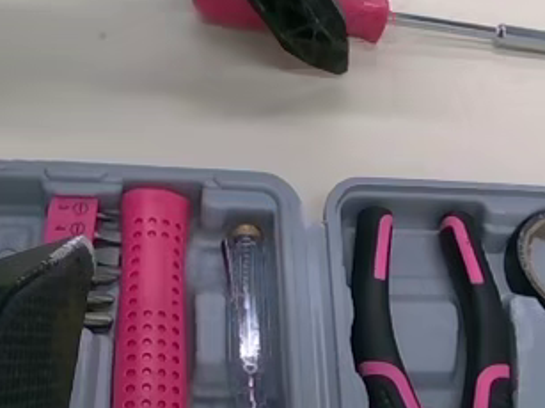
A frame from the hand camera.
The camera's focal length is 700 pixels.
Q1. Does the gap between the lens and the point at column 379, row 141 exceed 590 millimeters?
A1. no

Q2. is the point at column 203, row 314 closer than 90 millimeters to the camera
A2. no

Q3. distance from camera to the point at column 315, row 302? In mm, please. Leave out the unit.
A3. 228

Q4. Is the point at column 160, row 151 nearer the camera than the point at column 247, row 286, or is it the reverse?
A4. point at column 247, row 286

